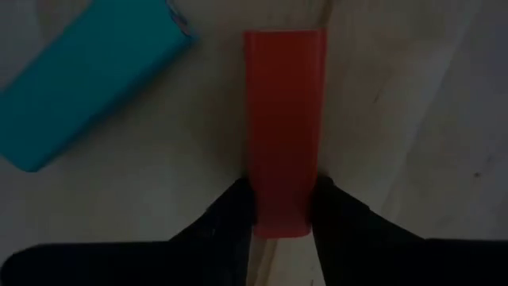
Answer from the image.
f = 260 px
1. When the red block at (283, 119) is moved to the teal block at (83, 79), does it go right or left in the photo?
left
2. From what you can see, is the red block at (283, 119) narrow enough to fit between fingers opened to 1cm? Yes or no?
no
